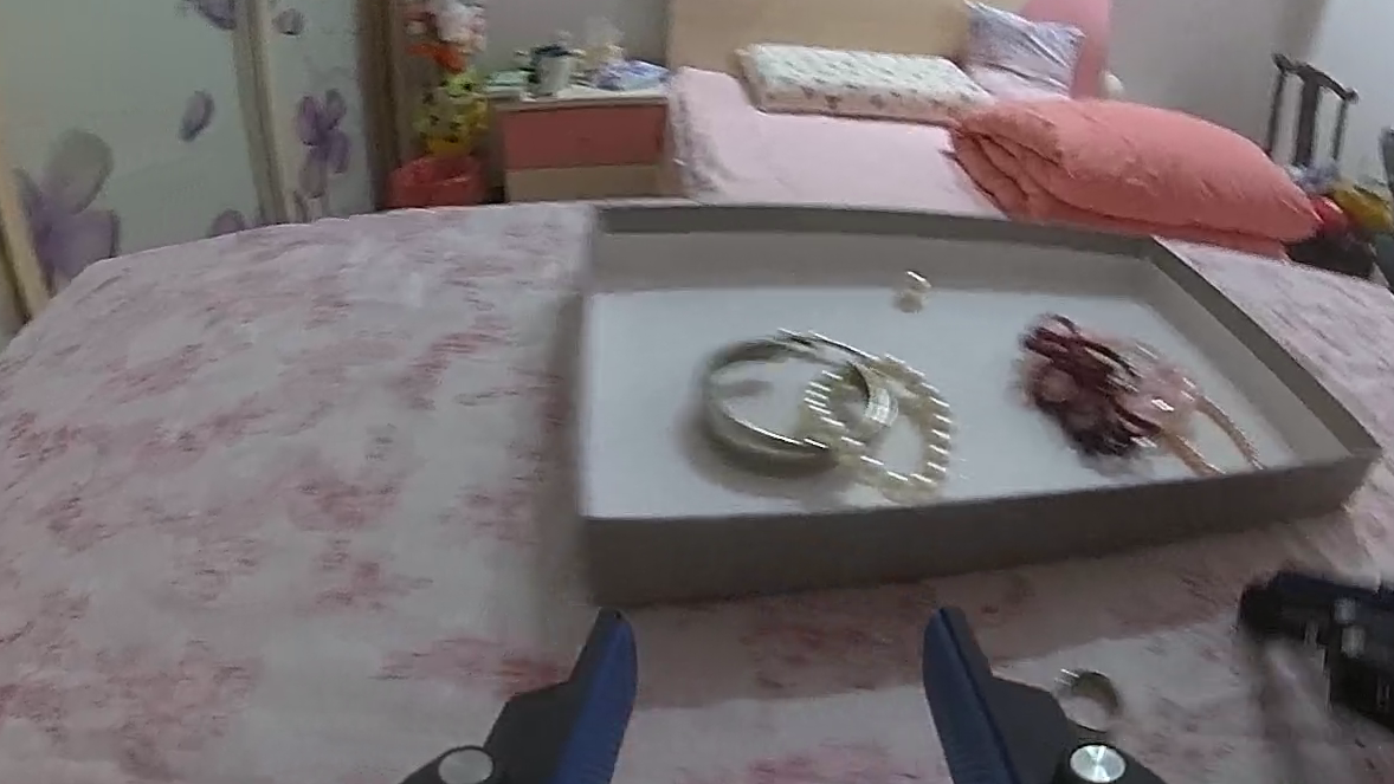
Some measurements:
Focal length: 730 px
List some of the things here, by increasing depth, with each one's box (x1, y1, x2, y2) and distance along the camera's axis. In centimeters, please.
- gray shallow box: [577, 203, 1380, 604]; 17.6 cm
- silver ring: [1058, 669, 1124, 715]; 18.6 cm
- silver ring: [698, 332, 898, 469]; 24.4 cm
- white pearl bracelet: [804, 356, 953, 500]; 27.2 cm
- dark red hair tie: [1022, 316, 1159, 455]; 28.6 cm
- pink folded quilt: [951, 99, 1318, 253]; 114.9 cm
- white patterned pillow: [738, 44, 990, 124]; 168.3 cm
- pink nightstand: [496, 86, 667, 202]; 178.9 cm
- pink pillow: [964, 64, 1067, 101]; 192.4 cm
- white patterned pillow: [964, 1, 1085, 97]; 198.0 cm

